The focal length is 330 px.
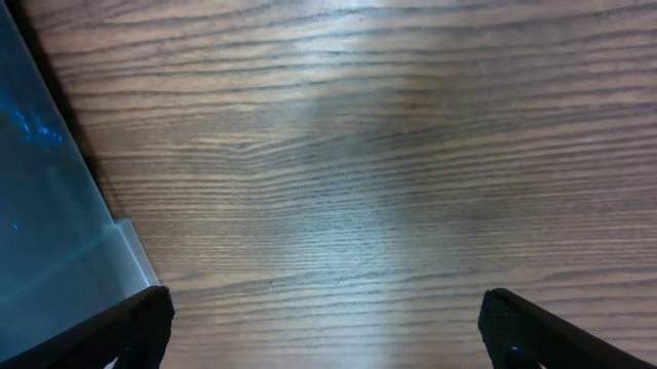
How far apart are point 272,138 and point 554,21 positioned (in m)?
0.142

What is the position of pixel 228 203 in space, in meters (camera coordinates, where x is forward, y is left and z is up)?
(0.207, 0.060, -0.013)

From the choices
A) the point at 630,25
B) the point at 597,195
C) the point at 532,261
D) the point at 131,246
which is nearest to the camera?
the point at 630,25

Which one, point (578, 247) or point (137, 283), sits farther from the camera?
point (137, 283)

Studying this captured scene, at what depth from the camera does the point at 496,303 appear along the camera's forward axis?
8.7cm

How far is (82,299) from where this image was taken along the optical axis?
186 mm

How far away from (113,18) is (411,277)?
22.1cm

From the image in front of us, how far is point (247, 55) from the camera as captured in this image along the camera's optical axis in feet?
0.552

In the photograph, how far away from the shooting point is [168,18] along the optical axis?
0.547ft

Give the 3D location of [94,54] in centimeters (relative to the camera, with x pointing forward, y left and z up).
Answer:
(18.1, 12.6, 7.1)

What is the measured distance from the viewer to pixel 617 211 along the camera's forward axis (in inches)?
6.70

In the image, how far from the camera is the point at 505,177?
0.172 metres

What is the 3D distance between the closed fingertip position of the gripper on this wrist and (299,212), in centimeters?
10.9

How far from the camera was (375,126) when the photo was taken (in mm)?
173

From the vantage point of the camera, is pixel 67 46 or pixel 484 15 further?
pixel 67 46

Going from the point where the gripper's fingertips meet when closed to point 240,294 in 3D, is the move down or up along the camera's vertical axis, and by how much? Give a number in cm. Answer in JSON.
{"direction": "down", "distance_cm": 4.5}

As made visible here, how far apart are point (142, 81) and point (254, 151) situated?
7.2 cm

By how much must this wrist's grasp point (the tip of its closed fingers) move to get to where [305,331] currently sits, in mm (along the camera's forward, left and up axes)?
(146, 14, -73)

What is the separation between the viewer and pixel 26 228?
0.532 ft

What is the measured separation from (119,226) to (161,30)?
131 millimetres

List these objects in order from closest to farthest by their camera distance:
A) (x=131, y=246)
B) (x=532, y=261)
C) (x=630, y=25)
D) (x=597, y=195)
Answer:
1. (x=630, y=25)
2. (x=597, y=195)
3. (x=532, y=261)
4. (x=131, y=246)

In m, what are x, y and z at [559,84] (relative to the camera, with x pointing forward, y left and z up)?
(0.151, -0.107, 0.045)

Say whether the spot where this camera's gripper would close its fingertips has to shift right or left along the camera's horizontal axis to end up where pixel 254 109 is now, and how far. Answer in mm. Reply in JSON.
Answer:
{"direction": "left", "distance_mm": 38}

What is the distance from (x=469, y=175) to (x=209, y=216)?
0.514 ft

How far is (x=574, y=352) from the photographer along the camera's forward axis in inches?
2.41

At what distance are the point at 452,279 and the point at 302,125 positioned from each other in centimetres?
12.9

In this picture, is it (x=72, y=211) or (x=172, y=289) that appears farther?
(x=172, y=289)
